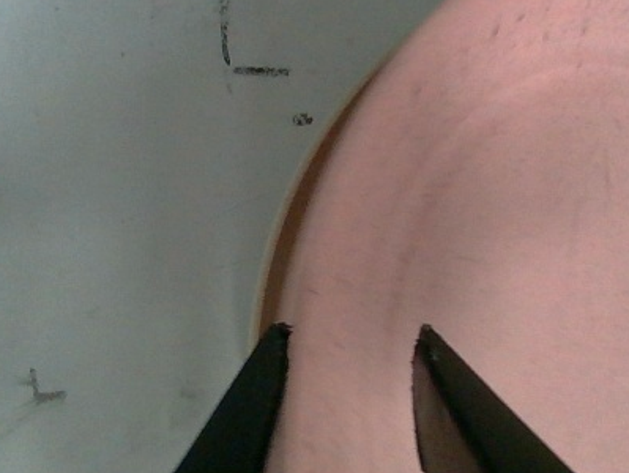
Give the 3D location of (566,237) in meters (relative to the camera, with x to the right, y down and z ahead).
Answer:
(0.071, 0.000, 0.182)

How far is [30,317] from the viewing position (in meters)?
0.166

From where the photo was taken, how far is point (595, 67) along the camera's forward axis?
0.185 m

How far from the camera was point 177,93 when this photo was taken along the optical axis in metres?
0.177

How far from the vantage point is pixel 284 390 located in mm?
91

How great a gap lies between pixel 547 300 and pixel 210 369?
0.316 ft

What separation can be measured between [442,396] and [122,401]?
0.373ft

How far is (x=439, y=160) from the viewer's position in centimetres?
16.8

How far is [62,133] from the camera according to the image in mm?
169

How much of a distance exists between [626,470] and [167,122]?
16.5cm

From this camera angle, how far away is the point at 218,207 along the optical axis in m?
0.179

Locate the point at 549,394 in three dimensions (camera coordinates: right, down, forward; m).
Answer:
(0.065, 0.043, 0.180)

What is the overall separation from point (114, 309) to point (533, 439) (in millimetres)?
124

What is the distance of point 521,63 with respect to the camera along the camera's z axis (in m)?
0.174

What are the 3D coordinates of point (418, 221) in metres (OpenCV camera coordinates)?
(0.027, -0.004, 0.167)

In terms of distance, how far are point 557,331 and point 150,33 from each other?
0.143 metres

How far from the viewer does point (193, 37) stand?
0.179 m

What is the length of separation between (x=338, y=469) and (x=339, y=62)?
0.113m
